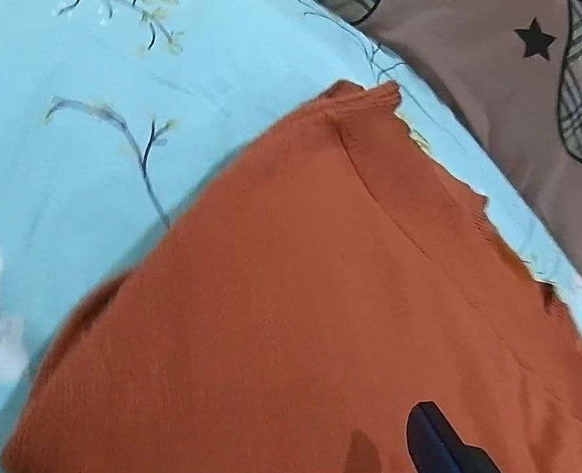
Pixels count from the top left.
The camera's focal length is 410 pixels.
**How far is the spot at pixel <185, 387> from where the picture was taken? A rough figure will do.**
0.10 metres, roughly.

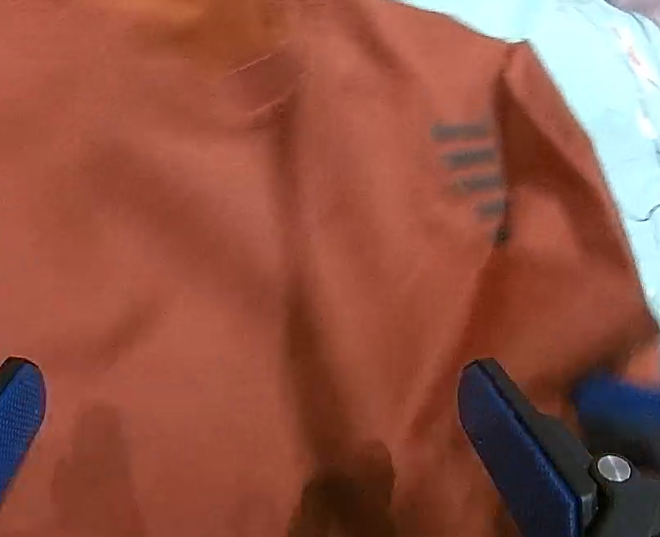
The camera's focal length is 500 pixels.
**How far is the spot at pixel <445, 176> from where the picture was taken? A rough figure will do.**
0.24 metres, roughly.

